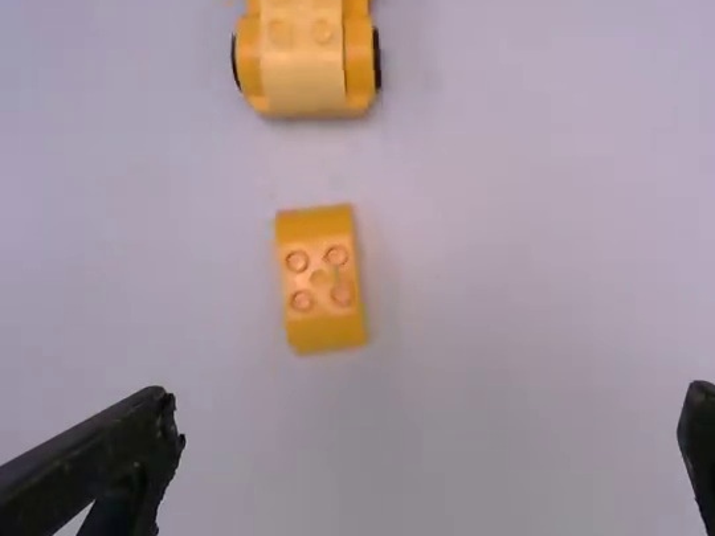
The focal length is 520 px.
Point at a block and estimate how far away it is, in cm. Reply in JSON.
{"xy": [321, 278], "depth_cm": 21.0}
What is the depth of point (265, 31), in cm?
19.8
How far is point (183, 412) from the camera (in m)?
0.220
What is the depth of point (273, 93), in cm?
20.6
